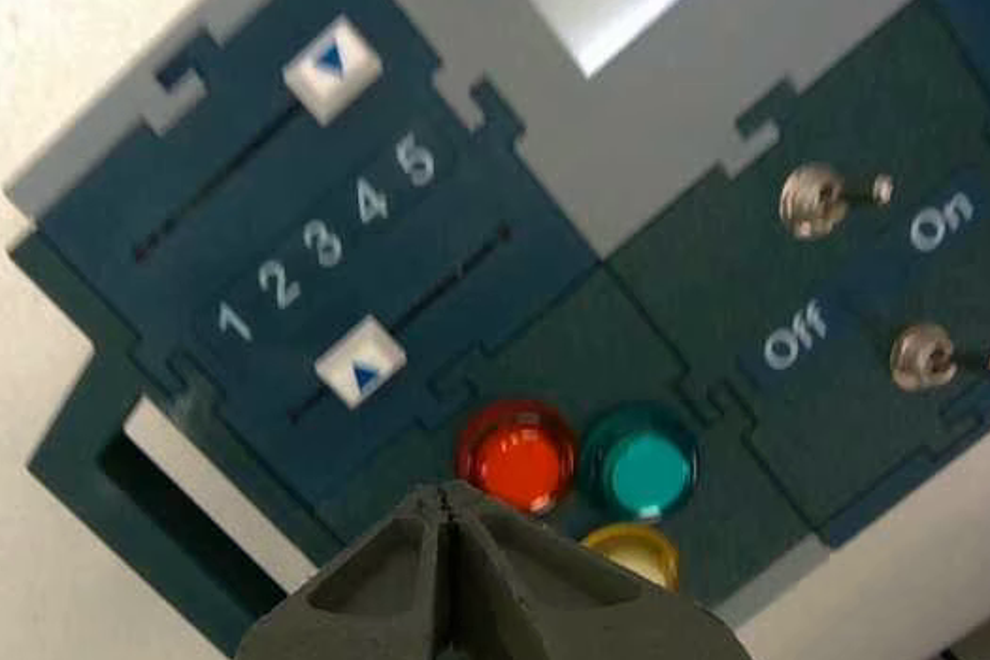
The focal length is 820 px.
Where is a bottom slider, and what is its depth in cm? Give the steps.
Pixel: (363, 363)
Edges: (331, 388), (390, 336)
Size in the image = sqrt((390 - 331)^2 + (388 - 336)^2) = 79 px
Actual size ≈ 2.0 cm
Distance = focal length * actual size / size in the image = 820 * 2.0 / 79 = 20.8 cm
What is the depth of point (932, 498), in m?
0.324
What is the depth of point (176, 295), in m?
0.200
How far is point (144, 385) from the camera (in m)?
0.206
